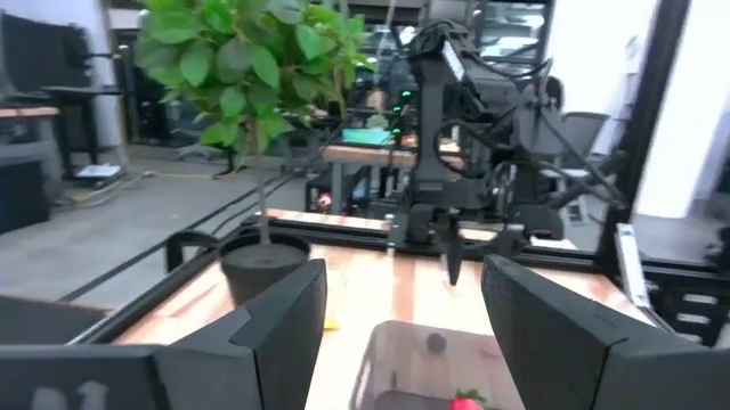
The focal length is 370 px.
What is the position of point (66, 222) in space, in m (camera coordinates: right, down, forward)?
(-2.570, 0.116, 3.108)

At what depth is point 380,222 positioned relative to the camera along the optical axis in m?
0.925

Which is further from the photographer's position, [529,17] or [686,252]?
[529,17]

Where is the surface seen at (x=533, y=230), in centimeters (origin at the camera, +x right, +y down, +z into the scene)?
(19.5, 2.6, 43.8)

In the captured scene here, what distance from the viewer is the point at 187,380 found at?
0.041 metres

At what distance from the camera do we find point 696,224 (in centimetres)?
391.5

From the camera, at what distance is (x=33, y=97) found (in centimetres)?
344.3

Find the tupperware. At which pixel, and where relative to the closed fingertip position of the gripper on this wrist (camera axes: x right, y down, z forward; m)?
[428,353], offset (0.052, 0.133, 0.278)

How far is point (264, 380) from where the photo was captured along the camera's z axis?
61mm

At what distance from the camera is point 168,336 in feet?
1.544

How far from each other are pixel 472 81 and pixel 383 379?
40.0 cm

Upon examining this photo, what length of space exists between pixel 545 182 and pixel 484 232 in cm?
46.1

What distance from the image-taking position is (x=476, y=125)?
1.591 feet

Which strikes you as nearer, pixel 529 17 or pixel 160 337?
pixel 160 337

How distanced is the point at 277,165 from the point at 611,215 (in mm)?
4779

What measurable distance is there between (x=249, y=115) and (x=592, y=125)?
2563 mm

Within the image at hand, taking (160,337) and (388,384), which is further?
(160,337)

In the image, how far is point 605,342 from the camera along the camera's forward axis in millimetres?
59
